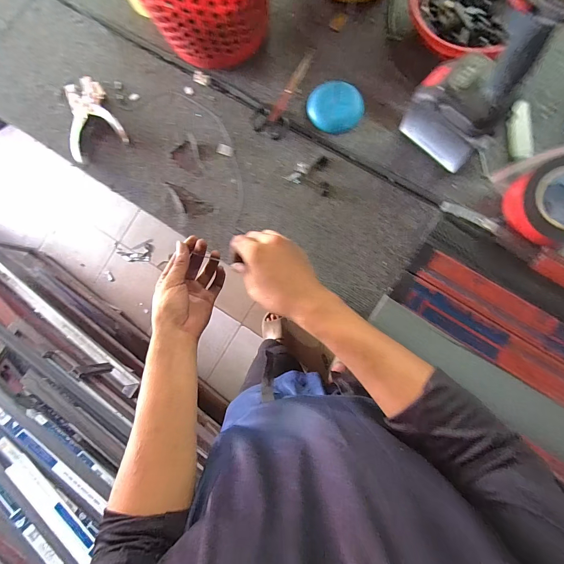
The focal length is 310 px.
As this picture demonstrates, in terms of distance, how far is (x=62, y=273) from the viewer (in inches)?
65.25

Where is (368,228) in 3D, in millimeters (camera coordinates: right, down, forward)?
(141, -87, 502)

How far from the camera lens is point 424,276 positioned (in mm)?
465

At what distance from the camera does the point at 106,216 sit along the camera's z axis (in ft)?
5.815

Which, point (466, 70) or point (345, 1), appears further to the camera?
point (345, 1)

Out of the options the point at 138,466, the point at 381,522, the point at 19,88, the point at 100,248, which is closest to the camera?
the point at 381,522

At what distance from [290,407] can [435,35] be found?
1.840 ft

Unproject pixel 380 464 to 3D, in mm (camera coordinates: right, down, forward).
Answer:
(87, 161, 272)

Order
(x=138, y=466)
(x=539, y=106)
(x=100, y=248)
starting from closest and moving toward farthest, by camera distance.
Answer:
(x=138, y=466) → (x=539, y=106) → (x=100, y=248)

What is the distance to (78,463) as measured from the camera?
0.733 meters

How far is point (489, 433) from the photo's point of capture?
0.302 m

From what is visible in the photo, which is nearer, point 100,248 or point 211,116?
point 211,116

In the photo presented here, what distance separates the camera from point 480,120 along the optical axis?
1.223 ft

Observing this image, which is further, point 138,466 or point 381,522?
point 138,466

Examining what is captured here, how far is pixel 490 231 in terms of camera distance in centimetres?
45.1

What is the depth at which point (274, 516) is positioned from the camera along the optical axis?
0.754ft

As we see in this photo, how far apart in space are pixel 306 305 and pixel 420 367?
0.143 meters

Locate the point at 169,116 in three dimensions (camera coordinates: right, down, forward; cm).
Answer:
(-20.4, -30.0, 55.8)

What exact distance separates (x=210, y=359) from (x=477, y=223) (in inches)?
53.39

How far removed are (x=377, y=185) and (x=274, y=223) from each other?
17.9cm

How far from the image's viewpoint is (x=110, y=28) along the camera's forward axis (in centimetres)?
58.4

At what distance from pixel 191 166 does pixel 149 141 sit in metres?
0.092

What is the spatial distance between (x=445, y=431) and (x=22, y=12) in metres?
1.022
